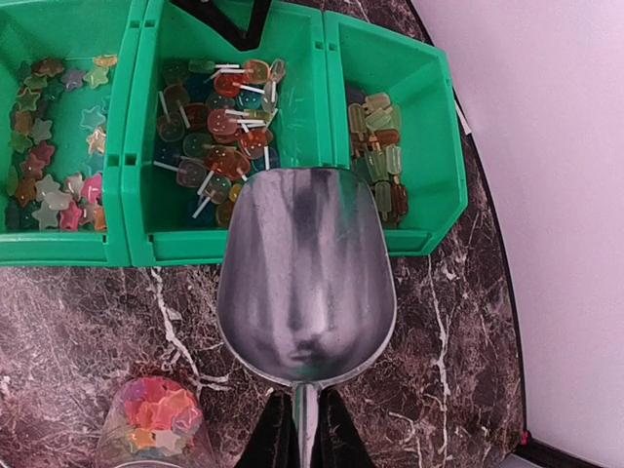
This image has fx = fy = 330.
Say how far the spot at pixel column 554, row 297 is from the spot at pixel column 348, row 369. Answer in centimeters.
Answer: 41.3
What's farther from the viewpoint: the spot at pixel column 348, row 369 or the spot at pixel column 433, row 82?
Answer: spot at pixel column 433, row 82
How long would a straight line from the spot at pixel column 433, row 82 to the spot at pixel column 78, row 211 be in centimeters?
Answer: 30.2
